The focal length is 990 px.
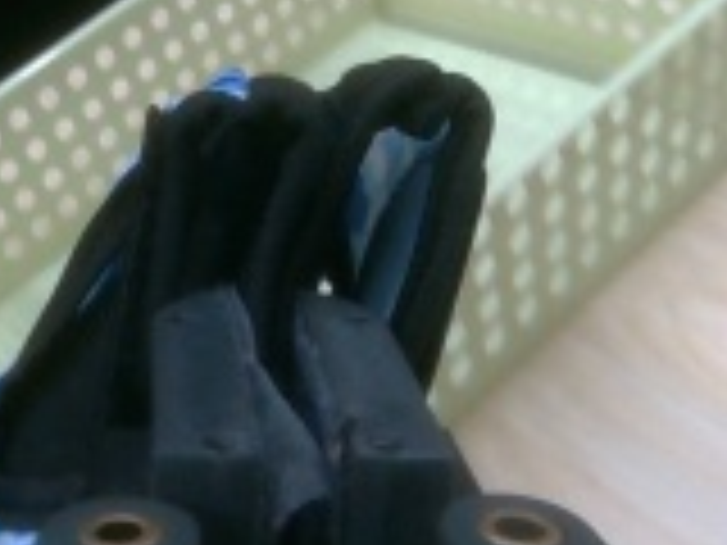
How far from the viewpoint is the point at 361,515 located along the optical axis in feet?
0.24

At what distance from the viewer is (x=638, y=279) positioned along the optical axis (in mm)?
351

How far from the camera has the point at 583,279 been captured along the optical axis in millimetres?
339

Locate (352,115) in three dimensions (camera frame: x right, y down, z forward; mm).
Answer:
(-2, -15, 98)

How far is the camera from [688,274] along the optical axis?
349 millimetres

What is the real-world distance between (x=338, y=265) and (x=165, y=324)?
0.02 metres

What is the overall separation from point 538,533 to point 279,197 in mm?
42

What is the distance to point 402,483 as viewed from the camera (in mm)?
72

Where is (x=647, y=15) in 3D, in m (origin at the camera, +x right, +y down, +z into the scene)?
(0.102, -0.095, 0.399)

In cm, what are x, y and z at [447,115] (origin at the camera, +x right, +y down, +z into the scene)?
(0.8, -1.5, 10.2)

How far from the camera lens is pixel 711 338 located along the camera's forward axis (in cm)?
32.8

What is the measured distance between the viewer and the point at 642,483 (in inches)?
11.71

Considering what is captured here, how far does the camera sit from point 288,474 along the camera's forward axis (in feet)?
0.26

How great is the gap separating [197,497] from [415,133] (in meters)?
0.05

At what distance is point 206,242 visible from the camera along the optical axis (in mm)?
97
